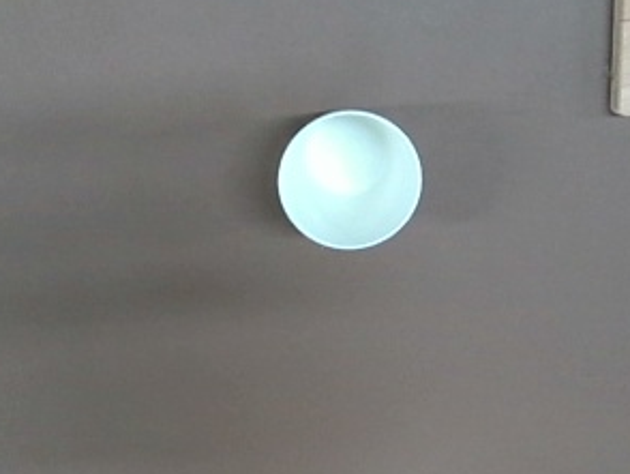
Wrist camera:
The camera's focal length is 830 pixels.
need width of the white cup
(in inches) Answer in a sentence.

The real-world width of the white cup is close to 3.1 inches.

